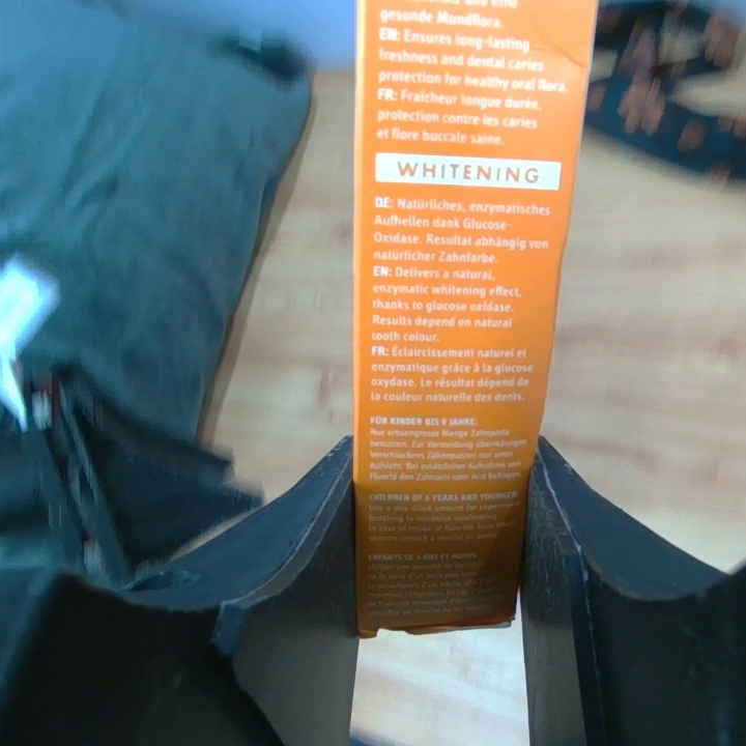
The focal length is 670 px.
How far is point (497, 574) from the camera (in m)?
0.126
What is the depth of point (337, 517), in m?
0.105
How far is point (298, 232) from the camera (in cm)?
76.1
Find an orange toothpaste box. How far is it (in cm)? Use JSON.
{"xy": [471, 63], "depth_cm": 9.3}
